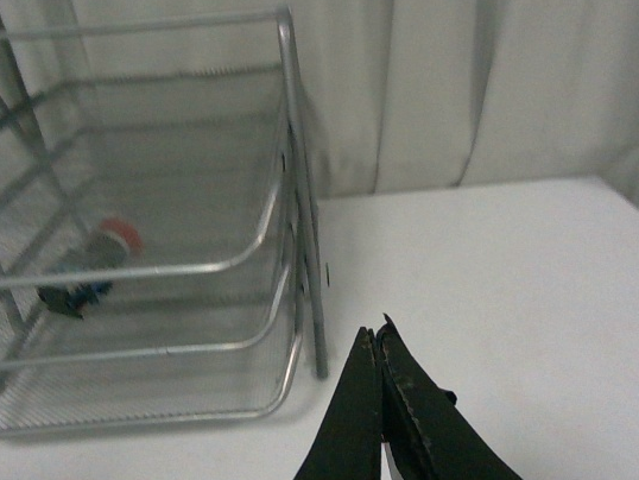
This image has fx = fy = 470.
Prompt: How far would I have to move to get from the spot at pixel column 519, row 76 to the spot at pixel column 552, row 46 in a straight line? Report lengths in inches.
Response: 1.8

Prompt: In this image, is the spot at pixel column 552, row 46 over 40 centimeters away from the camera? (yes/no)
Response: Yes.

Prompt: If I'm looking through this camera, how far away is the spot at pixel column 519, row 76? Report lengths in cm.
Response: 53.1

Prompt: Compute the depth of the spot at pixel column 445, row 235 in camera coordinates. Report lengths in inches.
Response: 21.4

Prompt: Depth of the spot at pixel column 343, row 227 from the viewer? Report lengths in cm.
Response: 57.2

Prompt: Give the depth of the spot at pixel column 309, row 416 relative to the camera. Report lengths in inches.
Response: 14.3

